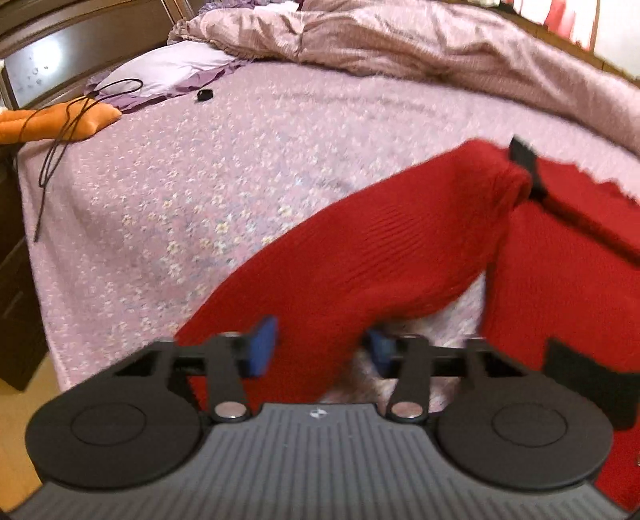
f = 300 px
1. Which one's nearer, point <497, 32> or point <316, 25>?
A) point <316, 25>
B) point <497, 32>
B)
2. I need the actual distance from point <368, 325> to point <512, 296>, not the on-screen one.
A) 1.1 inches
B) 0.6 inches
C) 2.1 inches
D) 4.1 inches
D)
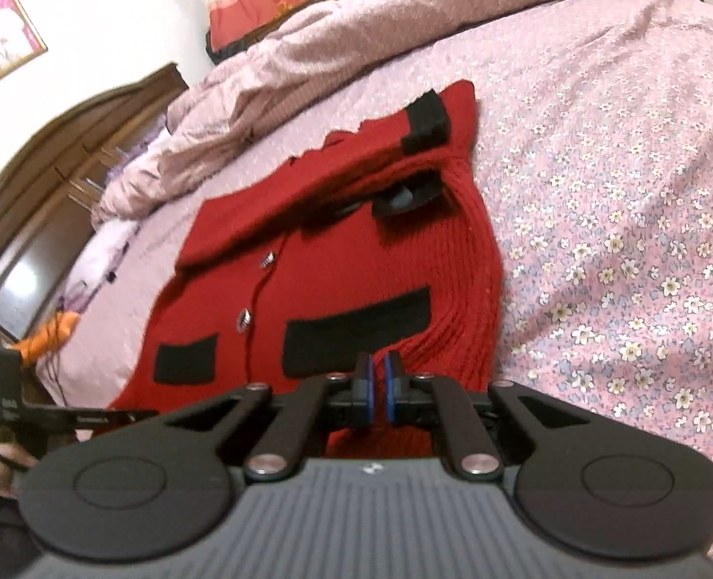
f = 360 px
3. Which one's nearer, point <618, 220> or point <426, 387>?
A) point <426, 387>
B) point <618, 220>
A)
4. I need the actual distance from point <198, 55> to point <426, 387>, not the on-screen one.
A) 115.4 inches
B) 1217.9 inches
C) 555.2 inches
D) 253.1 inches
A)
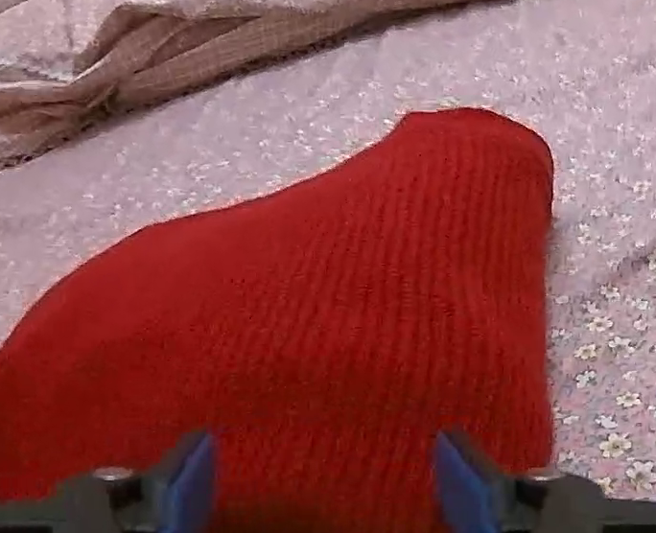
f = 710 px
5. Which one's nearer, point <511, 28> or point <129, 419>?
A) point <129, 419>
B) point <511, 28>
A)
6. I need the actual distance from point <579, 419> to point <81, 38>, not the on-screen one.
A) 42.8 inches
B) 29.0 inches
B)
